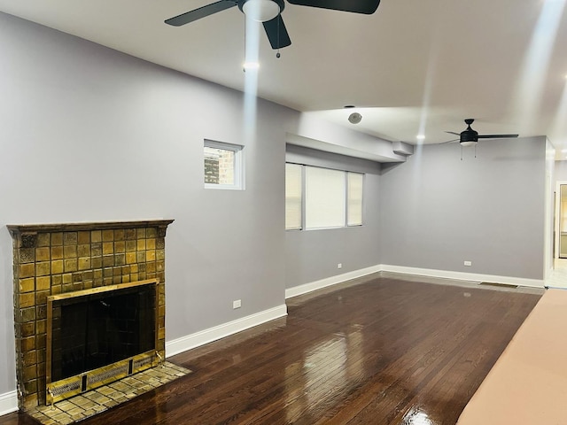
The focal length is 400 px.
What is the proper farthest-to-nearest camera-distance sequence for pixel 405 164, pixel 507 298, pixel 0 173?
pixel 405 164
pixel 507 298
pixel 0 173

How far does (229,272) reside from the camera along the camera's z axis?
4.40 meters

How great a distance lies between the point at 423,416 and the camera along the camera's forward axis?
2.69m

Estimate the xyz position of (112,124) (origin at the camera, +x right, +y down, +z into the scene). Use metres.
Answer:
(-1.42, -0.73, 3.33)

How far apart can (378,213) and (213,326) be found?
557 centimetres

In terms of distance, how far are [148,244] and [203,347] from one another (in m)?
1.23

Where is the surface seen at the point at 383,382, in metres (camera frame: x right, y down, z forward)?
(0.80, 1.37, 3.22)

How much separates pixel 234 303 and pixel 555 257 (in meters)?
9.95

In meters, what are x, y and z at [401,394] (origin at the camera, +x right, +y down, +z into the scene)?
(0.89, 1.37, 3.01)

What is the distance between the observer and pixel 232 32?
295 cm

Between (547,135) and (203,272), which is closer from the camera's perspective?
(203,272)

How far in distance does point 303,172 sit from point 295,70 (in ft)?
9.63

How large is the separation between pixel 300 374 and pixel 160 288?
1.45 metres

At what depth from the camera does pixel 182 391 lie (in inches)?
120

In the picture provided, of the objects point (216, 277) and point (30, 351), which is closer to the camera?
point (30, 351)

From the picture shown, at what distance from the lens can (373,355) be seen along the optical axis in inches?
150

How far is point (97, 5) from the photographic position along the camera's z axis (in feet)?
8.43

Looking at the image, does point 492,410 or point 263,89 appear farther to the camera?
point 263,89

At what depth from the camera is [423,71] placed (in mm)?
3725

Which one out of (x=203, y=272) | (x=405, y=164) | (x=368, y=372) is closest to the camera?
(x=368, y=372)

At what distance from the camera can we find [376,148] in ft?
24.2

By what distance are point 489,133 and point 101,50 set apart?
20.3 feet

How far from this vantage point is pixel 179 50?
3.32 m
